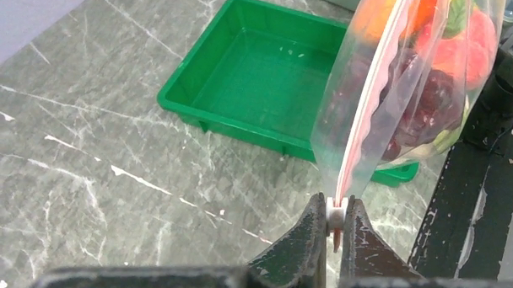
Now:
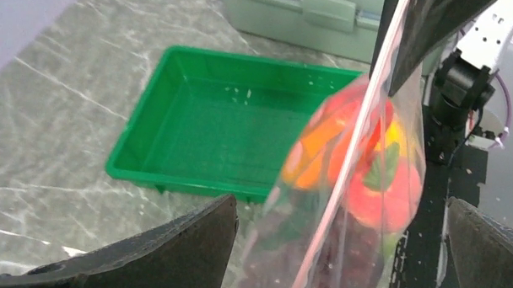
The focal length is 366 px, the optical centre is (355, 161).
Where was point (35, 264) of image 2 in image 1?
[85, 176]
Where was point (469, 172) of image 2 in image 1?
[511, 162]
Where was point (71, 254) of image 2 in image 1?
[117, 174]
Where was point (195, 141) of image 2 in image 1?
[243, 89]
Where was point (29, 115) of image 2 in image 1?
[101, 44]
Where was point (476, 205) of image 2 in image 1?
out of view
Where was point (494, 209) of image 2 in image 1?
out of view
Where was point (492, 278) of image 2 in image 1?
on the gripper
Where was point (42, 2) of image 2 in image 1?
out of view
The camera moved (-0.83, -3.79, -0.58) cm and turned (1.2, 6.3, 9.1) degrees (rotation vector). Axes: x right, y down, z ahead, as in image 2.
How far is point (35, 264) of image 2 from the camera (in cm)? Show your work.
In image 1: (85, 176)
Lens distortion: too large to triangulate
Depth: about 46.1 cm
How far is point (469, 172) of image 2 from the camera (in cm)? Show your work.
In image 1: (511, 162)
Lens distortion: small
With the camera's turn undone = (511, 162) rotated by (-1.2, -6.3, -9.1) degrees = (464, 149)
Parallax in y = 149 - 172 = -23 px
Pixels from centre = 149 - 161 = -12 px
Depth = (focal length * move down - pixels from centre * move ahead) / parallax = (366 * (-3.79) - (-12) * (-0.58)) / (-23) = (-1387.14 - 6.96) / (-23) = -1394.1 / (-23) = 60.6 cm
